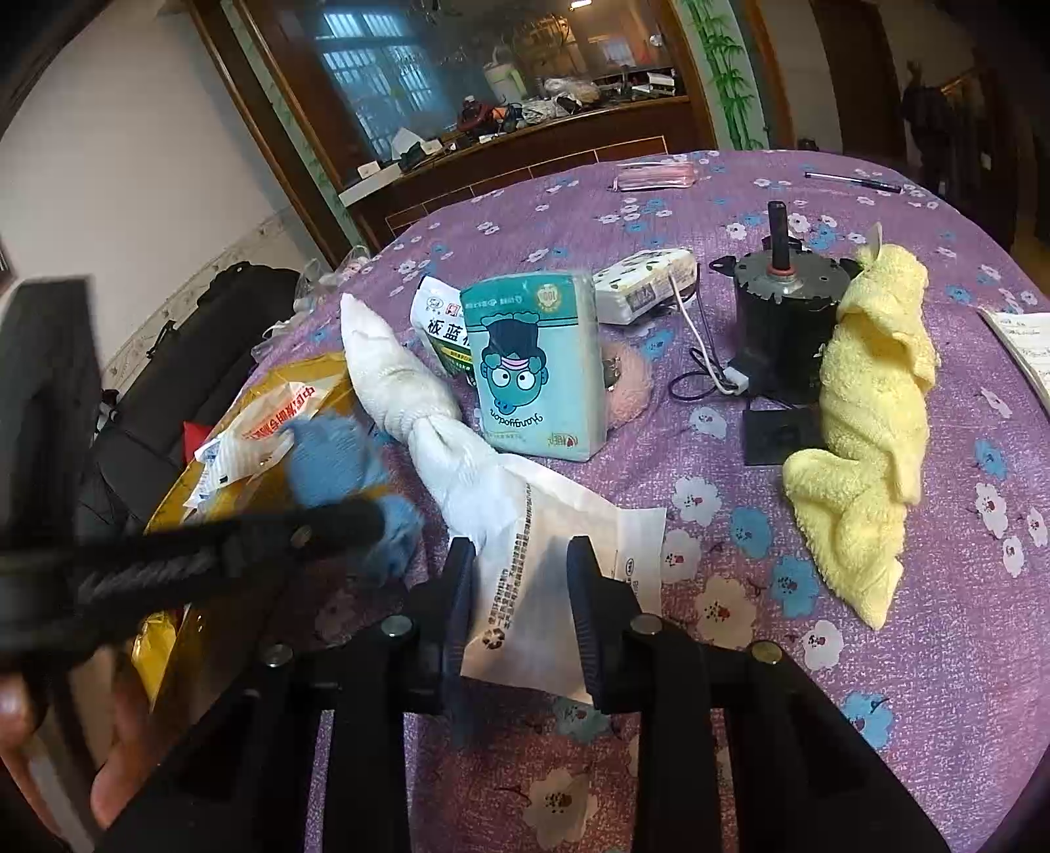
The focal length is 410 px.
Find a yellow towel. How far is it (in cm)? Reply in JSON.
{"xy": [851, 510], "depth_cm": 9.4}
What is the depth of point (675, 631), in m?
0.074
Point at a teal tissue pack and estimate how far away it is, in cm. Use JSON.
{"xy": [530, 324], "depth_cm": 14.6}
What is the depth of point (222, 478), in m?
0.193
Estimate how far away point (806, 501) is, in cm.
11.1
